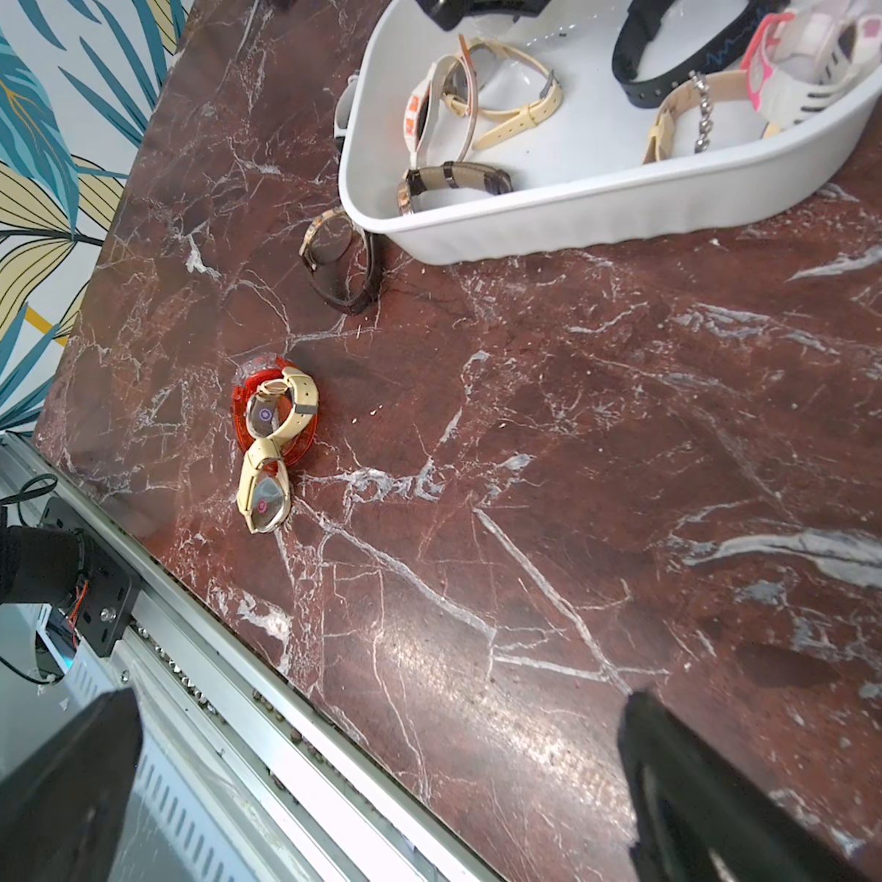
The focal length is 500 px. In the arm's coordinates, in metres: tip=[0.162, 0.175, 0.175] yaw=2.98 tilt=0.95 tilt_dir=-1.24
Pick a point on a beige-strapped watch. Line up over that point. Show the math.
Beige-strapped watch: pixel (516, 120)
Spot straight below the gripper: (573, 661)
Error right in the picture ≈ 0.007 m, after correcting for the viewing angle (in raw pixels, the point is left of the landing spot)
Error up in the picture ≈ 0.284 m
Picture right, in the arm's axes = (cos(yaw), sin(yaw)) = (cos(2.98), sin(2.98)) = (-0.987, 0.161)
Picture up, in the arm's axes = (-sin(yaw), cos(yaw)) = (-0.161, -0.987)
Move = error right · picture right + error up · picture up = 0.007 · (-0.987, 0.161) + 0.284 · (-0.161, -0.987) = (-0.053, -0.279) m
Goal = tip + move = (0.162, 0.175) + (-0.053, -0.279) = (0.109, -0.104) m
Length of the move = √((-0.053)² + (-0.279)²) = 0.284 m
Lined up to begin with (within 0.02 m)? 0.284 ≥ 0.02, so no
